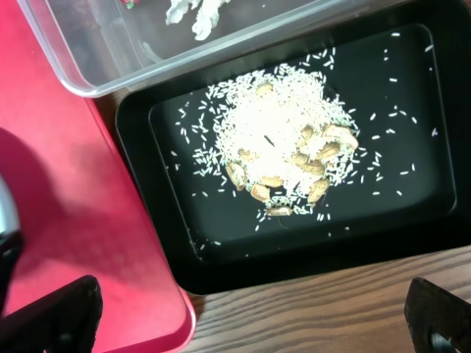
### Does the red tray at (32, 126) lie closer than 7 inches to the tips of the claw?
A: Yes B: No
B

### How far ahead, along the approach direction, is the black tray at (390, 226) from the gripper fingers?
A: 6.7 inches B: 10.5 inches
A

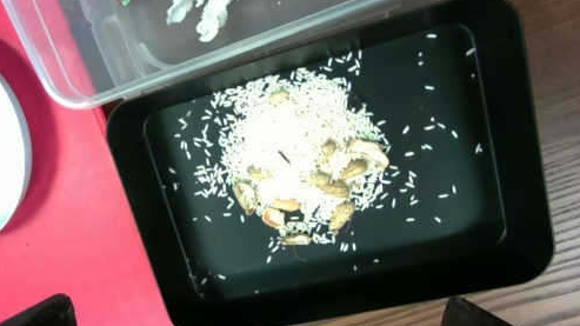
### Does the black tray at (424, 259) lie closer than 14 inches to the tips of the claw?
A: No B: Yes
B

### How far ahead, along the approach direction, is the red tray at (66, 250) from the gripper fingers?
A: 7.9 inches B: 1.8 inches C: 0.8 inches D: 3.7 inches
A

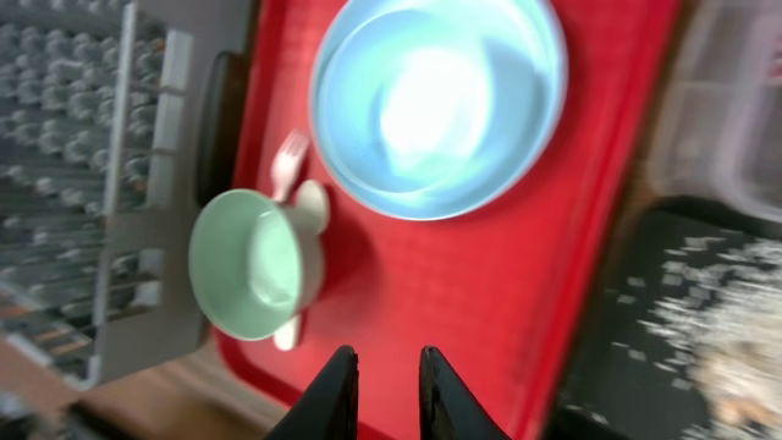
### Does the red tray at (468, 285) lie closer than 4 inches to the tips of the claw?
A: Yes B: No
B

### How far ahead, along the approach direction, is the light blue bowl at (441, 71) from the gripper fingers?
A: 5.8 inches B: 9.3 inches C: 14.9 inches
B

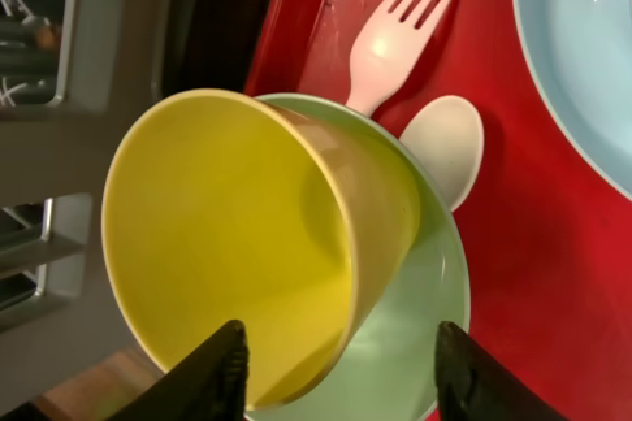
### Does the red tray at (618, 306) lie closer than 3 inches to the tips of the claw?
A: No B: Yes
A

